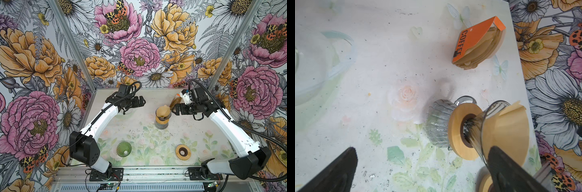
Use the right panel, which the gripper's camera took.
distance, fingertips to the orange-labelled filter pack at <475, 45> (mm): 330
